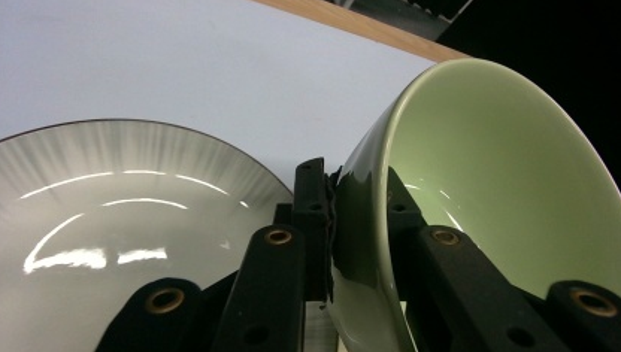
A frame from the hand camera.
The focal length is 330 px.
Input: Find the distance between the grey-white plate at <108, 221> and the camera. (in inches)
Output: ~6.5 in
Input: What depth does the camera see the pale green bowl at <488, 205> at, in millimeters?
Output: ~176 mm
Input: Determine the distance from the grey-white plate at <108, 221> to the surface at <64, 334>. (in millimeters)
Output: ~52 mm
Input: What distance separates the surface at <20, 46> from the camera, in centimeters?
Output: ~19.8 cm
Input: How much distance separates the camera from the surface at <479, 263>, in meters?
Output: ~0.063 m
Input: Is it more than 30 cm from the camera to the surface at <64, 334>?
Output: nope
